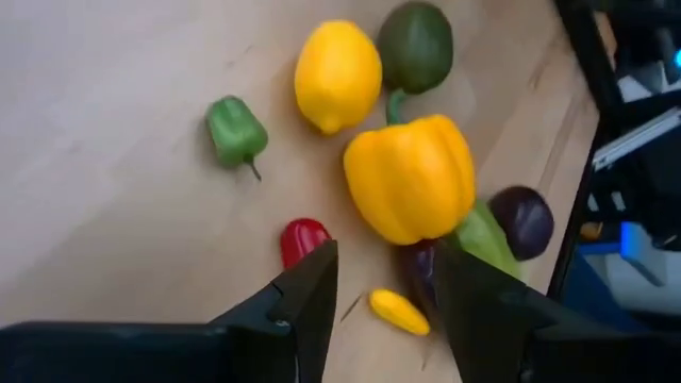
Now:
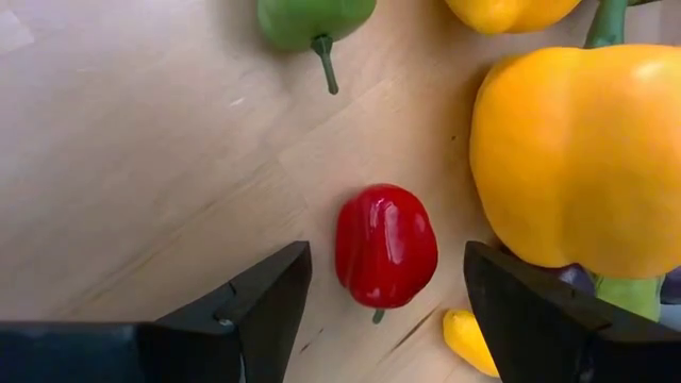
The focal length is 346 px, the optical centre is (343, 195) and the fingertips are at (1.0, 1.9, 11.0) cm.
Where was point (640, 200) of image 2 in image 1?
[413, 193]
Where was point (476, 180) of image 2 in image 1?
[357, 208]
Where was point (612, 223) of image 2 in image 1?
[407, 208]
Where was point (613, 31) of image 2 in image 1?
[395, 119]
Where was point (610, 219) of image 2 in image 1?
[405, 206]
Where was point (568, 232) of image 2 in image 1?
[401, 219]
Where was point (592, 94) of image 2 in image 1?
[382, 150]
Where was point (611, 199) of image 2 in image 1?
[404, 196]
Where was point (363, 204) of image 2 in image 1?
[289, 232]
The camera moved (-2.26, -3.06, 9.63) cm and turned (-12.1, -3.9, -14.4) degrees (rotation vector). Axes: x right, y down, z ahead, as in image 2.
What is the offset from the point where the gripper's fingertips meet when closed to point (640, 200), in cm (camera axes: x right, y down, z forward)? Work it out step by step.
In image 1: (413, 193)
Lens distortion: small
Without the rotation = (413, 193) rotated by (12.1, 3.9, 14.4) degrees = (447, 140)
Disparity in x = 447 - 640 = -193 px
Pixels from centre = 447 - 343 = 104 px
Depth = (focal length · move right - pixels from centre · move ahead) / disparity = (346 · (-2.26) - 104 · 9.63) / (-193) = (-781.96 - 1001.52) / (-193) = -1783.48 / (-193) = 9.2 cm
Right of the camera = (x - centre x) · depth / focal length = (640 - 343) · 9.2 / 346 = 7.9 cm
Down from the camera = (y - centre y) · depth / focal length = (200 - 195) · 9.2 / 346 = 0.1 cm
Offset = (right, down, depth) - fingertips = (7.9, 0.1, 9.2) - (1.0, 1.9, 11.0) = (6.9, -1.8, -1.8) cm
If I closed now, would that point be between the fingertips? no
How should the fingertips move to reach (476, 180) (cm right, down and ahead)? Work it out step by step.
In image 1: (357, 208)
Lens distortion: small
Without the rotation = (357, 208) rotated by (12.1, 3.9, 14.4) degrees = (386, 141)
Disparity in x = 386 - 476 = -90 px
Pixels from centre = 386 - 343 = 43 px
Depth = (focal length · move right - pixels from centre · move ahead) / disparity = (346 · (-2.26) - 43 · 9.63) / (-90) = (-781.96 - 414.09) / (-90) = -1196.05 / (-90) = 13.3 cm
Right of the camera = (x - centre x) · depth / focal length = (476 - 343) · 13.3 / 346 = 5.1 cm
Down from the camera = (y - centre y) · depth / focal length = (180 - 195) · 13.3 / 346 = -0.6 cm
Offset = (right, down, depth) - fingertips = (5.1, -0.6, 13.3) - (1.0, 1.9, 11.0) = (4.1, -2.5, 2.3) cm
If I closed now, would that point be between the fingertips? no
